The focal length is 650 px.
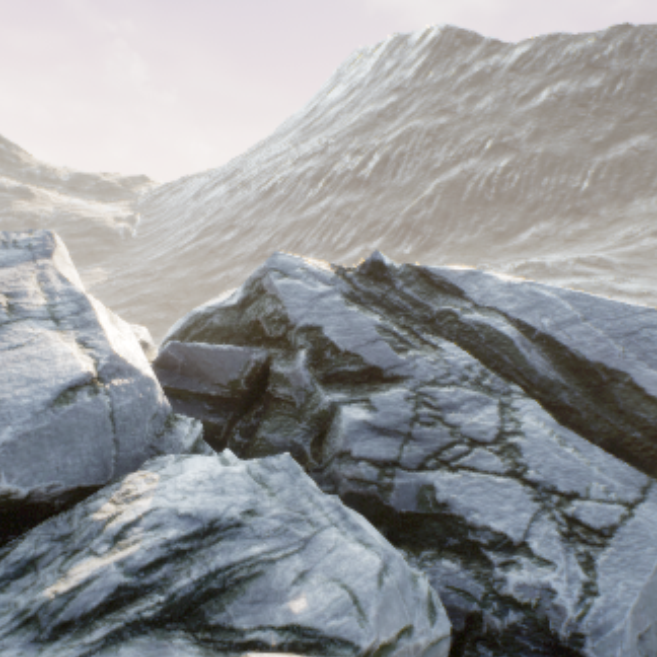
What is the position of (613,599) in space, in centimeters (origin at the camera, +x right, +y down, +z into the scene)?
(426, 418, 1057)

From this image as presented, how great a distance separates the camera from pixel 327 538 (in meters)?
9.70

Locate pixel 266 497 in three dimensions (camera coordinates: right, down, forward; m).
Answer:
(-1.06, 2.79, 10.48)

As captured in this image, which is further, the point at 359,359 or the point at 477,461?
the point at 359,359

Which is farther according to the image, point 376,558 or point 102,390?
point 102,390

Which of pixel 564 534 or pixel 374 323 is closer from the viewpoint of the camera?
pixel 564 534

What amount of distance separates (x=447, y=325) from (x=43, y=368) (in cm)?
966

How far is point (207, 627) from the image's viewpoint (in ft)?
26.7

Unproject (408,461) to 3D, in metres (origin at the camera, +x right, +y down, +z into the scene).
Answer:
(1.43, 2.55, 12.60)

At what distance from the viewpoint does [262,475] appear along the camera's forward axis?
11077 millimetres

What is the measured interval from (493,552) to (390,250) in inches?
2763

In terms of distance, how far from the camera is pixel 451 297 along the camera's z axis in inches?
679

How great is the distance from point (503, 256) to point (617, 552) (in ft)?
212

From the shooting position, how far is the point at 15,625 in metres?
7.90

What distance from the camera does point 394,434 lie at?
13.1 metres

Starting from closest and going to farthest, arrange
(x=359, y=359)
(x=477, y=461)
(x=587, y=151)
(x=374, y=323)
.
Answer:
(x=477, y=461)
(x=359, y=359)
(x=374, y=323)
(x=587, y=151)

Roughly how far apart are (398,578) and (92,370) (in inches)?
248

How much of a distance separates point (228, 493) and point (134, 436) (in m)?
2.38

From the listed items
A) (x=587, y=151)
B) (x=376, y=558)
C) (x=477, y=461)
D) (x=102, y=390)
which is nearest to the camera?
(x=376, y=558)

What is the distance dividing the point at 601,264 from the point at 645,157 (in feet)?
90.1

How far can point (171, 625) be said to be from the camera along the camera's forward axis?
810 cm

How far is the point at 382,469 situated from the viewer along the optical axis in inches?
487

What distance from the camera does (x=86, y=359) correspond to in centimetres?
1154
